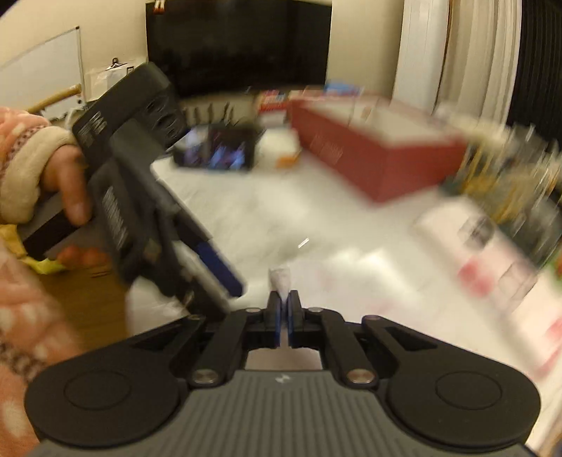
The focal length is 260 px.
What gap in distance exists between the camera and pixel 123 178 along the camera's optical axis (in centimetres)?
12.2

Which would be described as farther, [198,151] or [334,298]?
[198,151]

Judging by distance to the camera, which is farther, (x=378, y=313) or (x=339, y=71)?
(x=339, y=71)

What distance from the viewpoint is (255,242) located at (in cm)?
31.5

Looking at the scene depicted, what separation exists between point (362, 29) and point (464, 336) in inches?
84.36

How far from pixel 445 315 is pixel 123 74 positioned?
5.725 feet

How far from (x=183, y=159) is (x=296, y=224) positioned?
0.803 ft

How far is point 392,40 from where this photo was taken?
1.557 metres

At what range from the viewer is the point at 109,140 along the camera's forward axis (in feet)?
0.420

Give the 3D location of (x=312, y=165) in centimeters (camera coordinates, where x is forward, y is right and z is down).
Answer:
(46.3, 5.1, -13.8)

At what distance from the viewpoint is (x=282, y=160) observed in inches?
16.78

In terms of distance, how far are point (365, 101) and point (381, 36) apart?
1728 millimetres

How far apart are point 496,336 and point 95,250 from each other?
40.3 cm

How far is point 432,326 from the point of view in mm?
231

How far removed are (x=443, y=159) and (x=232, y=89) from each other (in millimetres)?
1479

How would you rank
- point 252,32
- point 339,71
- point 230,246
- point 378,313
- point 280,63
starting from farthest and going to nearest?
point 339,71
point 280,63
point 252,32
point 230,246
point 378,313

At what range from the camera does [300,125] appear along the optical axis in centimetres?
45.8

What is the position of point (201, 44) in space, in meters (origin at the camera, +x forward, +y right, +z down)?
(1.161, -0.484, -1.151)

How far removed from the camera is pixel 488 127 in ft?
1.546

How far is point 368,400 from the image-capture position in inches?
1.78

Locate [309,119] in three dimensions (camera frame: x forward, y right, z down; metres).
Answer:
(0.426, 0.045, -0.214)

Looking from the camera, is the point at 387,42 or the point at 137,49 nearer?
the point at 137,49

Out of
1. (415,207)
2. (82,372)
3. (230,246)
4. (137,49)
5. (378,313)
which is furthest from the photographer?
(137,49)
